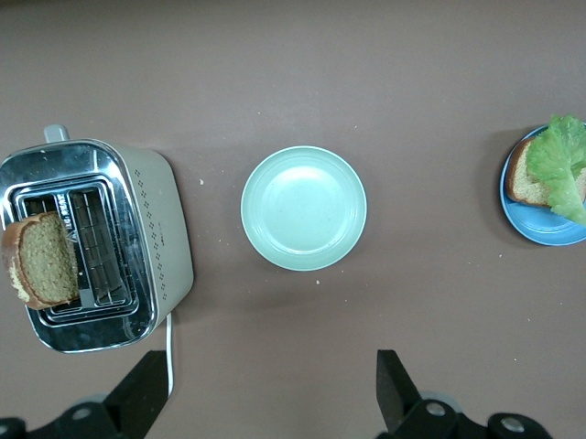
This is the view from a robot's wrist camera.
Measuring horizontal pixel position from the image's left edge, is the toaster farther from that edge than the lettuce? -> No
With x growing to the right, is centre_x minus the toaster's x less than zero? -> No
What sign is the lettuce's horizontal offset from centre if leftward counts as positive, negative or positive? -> Negative
